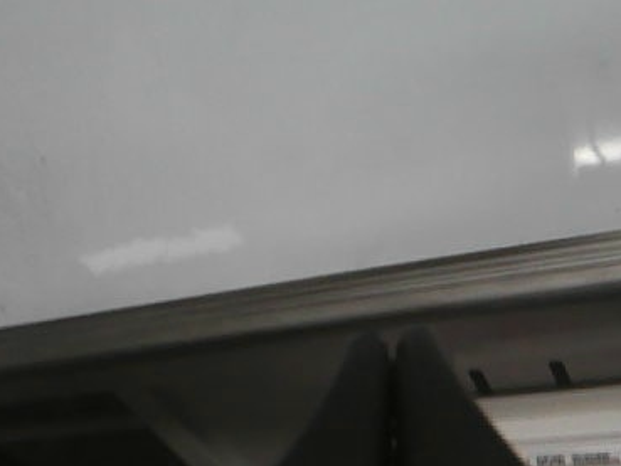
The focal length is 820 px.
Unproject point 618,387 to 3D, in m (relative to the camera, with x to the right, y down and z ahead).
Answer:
(0.150, 0.075, 0.397)

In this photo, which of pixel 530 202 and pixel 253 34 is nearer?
pixel 530 202

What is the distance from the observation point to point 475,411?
8.9 centimetres

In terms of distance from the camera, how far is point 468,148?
0.937 ft

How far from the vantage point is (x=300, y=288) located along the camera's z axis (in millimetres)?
320

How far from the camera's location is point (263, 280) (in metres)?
0.327

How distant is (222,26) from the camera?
1.044 ft

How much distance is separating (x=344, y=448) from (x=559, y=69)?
8.49 inches

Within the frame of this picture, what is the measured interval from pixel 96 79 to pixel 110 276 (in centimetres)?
8.1

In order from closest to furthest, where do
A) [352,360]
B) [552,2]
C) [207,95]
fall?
[352,360]
[552,2]
[207,95]

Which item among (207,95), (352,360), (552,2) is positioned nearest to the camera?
(352,360)

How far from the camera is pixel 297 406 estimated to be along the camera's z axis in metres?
0.455

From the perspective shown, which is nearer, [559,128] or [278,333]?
[559,128]

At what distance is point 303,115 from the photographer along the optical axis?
0.310 m

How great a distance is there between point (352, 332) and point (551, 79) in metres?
0.120

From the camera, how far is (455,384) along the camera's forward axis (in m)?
0.095

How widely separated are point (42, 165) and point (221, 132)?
86 millimetres

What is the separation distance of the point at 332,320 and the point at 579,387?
0.160 m

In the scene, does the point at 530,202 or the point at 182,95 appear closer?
the point at 530,202

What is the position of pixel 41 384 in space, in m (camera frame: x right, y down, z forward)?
(-0.119, 0.067, 0.391)

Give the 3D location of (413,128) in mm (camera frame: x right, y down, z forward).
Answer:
(37, -38, 293)

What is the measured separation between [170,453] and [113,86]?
26.1 cm

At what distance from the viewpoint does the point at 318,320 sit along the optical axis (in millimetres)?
316
